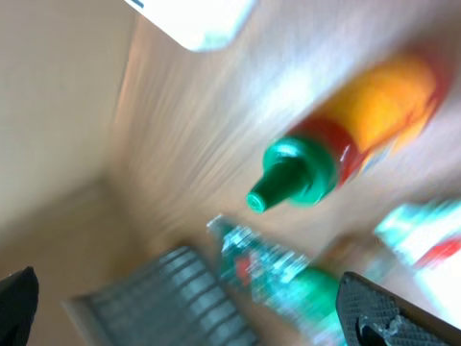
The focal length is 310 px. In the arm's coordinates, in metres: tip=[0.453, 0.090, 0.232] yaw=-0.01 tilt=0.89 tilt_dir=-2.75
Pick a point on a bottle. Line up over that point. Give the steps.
Bottle: pixel (376, 113)
Where the gripper would land: (454, 69)
Gap right in the image ≈ -0.012 m
Gap up in the image ≈ -0.009 m
Image right, in the arm's axes = (cos(yaw), sin(yaw)) = (cos(-0.01), sin(-0.01)) = (1.000, -0.010)
Image up, in the arm's axes = (-sin(yaw), cos(yaw)) = (0.010, 1.000)
Move = gap right × image right + gap up × image up = -0.012 × (1.000, -0.010) + (-0.009) × (0.010, 1.000) = (-0.012, -0.009) m
New position = tip + move = (0.453, 0.090) + (-0.012, -0.009) = (0.441, 0.081) m
Distance to move = √((-0.012)² + (-0.009)²) = 0.015 m
Already lined up (within 0.02 m)? 0.015 < 0.02, so yes
